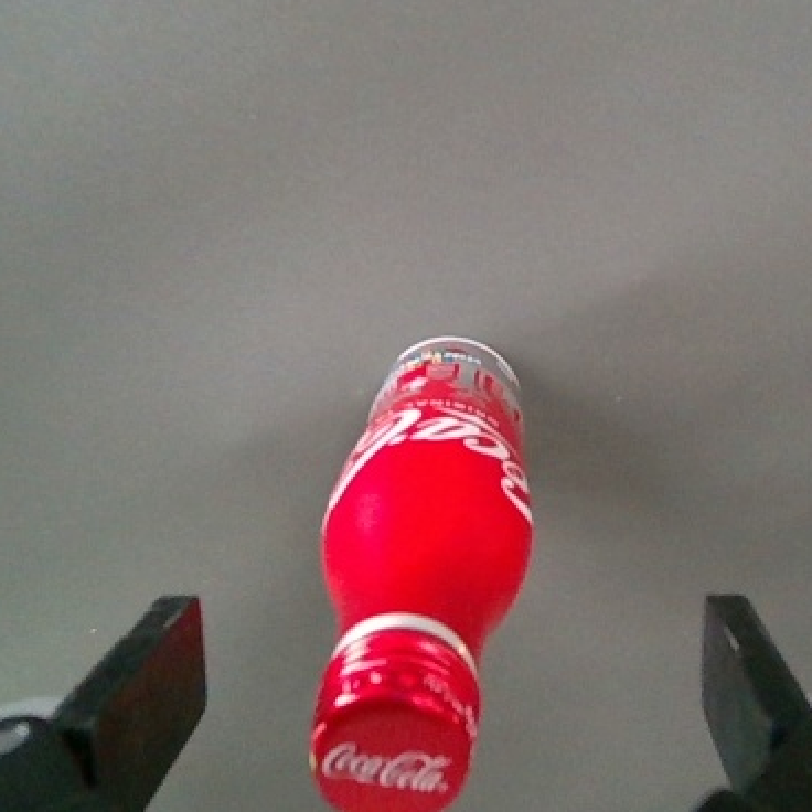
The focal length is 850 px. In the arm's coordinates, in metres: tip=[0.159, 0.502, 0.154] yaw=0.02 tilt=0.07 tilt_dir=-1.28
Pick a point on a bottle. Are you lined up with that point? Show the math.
Bottle: pixel (426, 550)
Where the gripper would land: (444, 611)
Error right in the picture ≈ -0.004 m
Error up in the picture ≈ 0.005 m
Picture right, in the arm's axes = (cos(yaw), sin(yaw)) = (cos(0.02), sin(0.02)) = (1.000, 0.020)
Picture up, in the arm's axes = (-sin(yaw), cos(yaw)) = (-0.020, 1.000)
Move = error right * picture right + error up * picture up = -0.004 * (1.000, 0.020) + 0.005 * (-0.020, 1.000) = (-0.004, 0.005) m
Target = tip + move = (0.159, 0.502) + (-0.004, 0.005) = (0.155, 0.507) m
Distance to move = sqrt((-0.004)^2 + 0.005^2) = 0.006 m
Lined up (within 0.02 m)? 0.006 < 0.02, so yes
